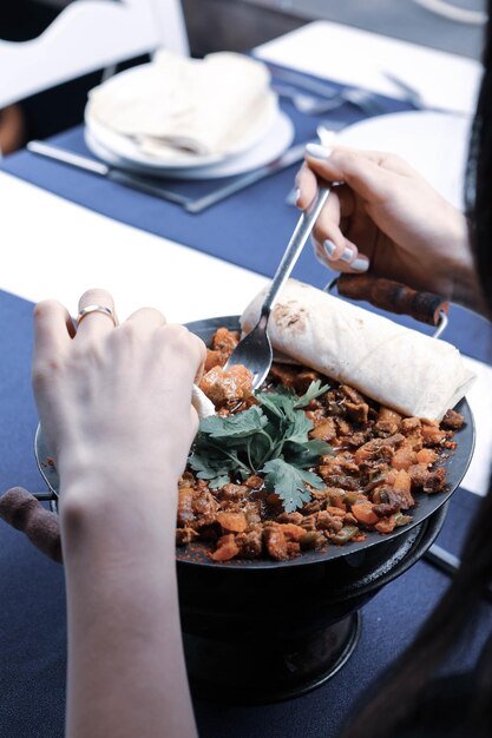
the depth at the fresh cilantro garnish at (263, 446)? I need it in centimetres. 83.4 centimetres
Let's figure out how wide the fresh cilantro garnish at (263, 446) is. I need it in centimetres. 8.9 centimetres
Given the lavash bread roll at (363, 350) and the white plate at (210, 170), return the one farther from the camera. the white plate
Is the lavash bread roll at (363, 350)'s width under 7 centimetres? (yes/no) yes
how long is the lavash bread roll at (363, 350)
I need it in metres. 0.165 metres
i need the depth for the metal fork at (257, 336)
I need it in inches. 36.7 inches
